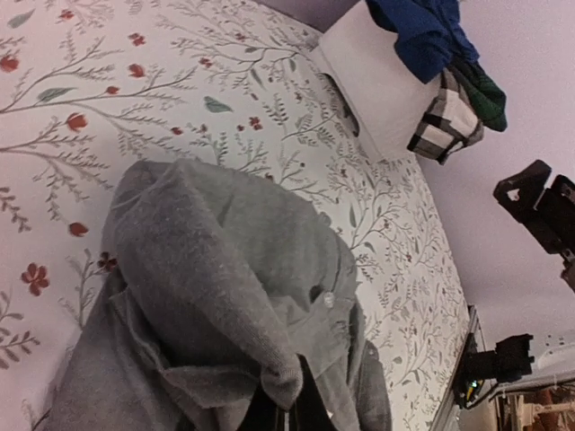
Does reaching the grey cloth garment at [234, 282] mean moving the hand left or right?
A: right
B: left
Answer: B
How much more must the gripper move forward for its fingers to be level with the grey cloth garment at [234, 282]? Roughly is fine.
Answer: 21 mm.
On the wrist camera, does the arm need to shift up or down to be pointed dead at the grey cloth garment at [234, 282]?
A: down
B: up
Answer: B
